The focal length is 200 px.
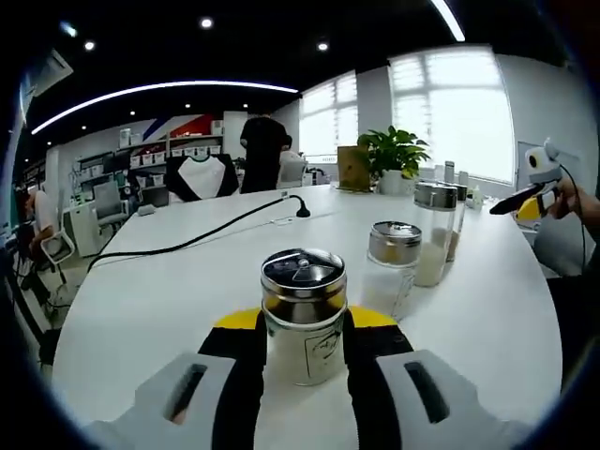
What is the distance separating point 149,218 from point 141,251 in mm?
379

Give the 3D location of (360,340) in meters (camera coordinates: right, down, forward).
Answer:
(0.023, 0.050, 0.071)

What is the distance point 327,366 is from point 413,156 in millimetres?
1026

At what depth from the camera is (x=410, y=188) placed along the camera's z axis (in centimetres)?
89.6

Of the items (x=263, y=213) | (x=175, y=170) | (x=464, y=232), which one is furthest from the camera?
(x=175, y=170)

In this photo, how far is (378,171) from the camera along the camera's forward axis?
3.051 ft

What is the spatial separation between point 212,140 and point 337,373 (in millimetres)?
5179

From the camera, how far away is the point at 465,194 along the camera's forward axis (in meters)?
0.220

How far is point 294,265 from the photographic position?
0.092 metres

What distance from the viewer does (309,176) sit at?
3361mm

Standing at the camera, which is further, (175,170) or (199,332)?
(175,170)

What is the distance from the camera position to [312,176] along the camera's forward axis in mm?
3465

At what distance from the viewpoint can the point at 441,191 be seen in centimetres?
16.8

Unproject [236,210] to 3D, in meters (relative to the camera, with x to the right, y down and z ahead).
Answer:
(-0.228, -0.040, 0.613)

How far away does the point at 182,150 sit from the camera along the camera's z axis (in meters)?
3.738

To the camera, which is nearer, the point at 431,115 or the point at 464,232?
the point at 464,232

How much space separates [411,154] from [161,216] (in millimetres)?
1135

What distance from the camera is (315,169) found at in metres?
3.554

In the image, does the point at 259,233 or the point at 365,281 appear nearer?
the point at 365,281

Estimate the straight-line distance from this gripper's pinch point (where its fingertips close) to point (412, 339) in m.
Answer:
0.106

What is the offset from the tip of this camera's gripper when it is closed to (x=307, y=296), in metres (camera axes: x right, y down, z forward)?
(0.003, -0.020, -0.047)

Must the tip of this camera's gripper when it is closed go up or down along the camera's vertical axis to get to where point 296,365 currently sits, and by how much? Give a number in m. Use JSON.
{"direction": "down", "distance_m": 0.028}

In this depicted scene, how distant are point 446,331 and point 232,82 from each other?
3.991 metres

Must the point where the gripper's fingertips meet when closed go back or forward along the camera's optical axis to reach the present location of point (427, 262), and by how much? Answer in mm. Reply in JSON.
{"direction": "forward", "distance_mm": 66}

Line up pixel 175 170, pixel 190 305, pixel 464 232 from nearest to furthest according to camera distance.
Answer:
pixel 190 305, pixel 464 232, pixel 175 170

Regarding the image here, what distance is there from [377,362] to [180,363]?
6.9 centimetres

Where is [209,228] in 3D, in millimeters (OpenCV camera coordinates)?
(-232, 13, 429)
